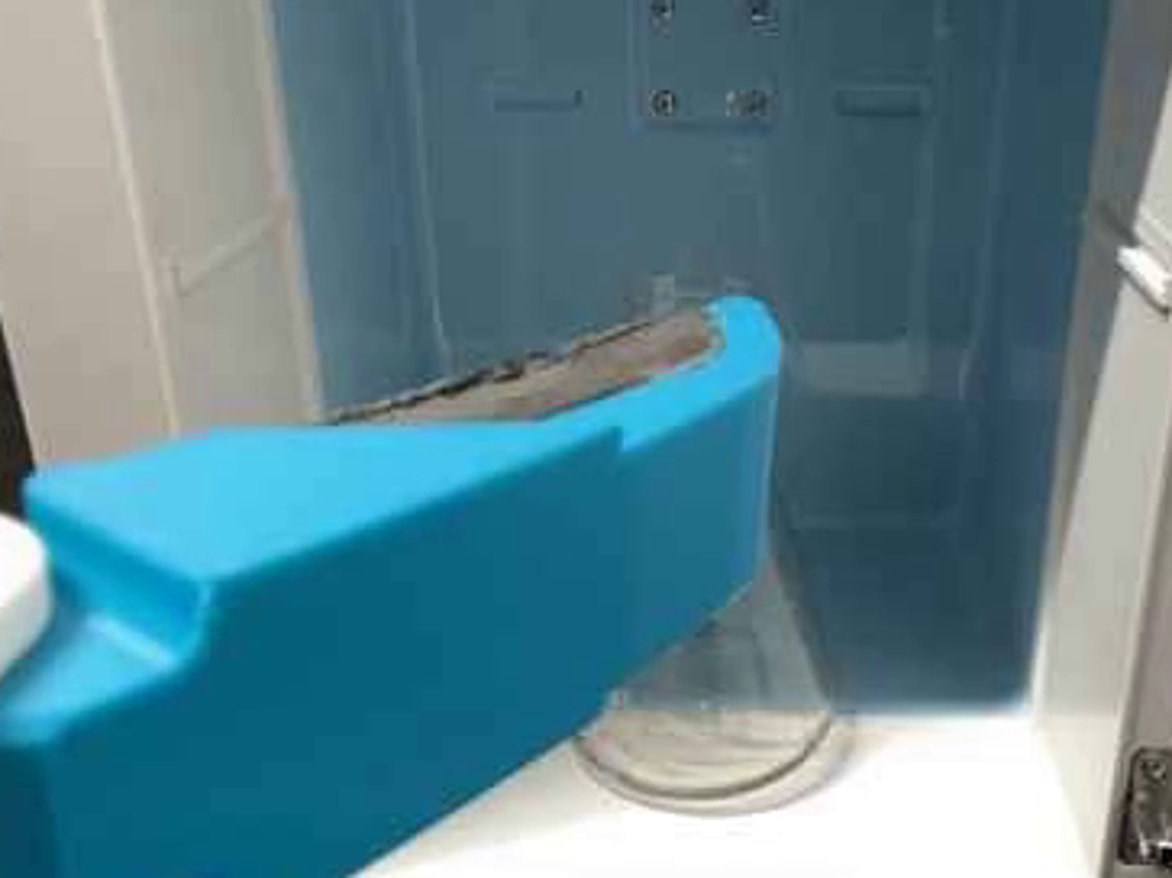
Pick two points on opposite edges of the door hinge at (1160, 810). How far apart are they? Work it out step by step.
True span ≈ 2.7 cm
Opposite edges: (1160, 747), (1160, 866)
Apparent span = 866 - 747 = 119 px
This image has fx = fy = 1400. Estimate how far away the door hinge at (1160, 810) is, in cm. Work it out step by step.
Depth = focal length * true span / apparent span = 1400 * 2.7 / 119 = 31.8 cm
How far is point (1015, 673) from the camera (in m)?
0.426
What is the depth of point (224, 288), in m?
0.313
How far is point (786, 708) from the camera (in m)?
0.399
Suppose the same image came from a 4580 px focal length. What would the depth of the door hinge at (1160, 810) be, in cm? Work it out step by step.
Depth = focal length * true span / apparent span = 4580 * 2.7 / 119 = 103.9 cm
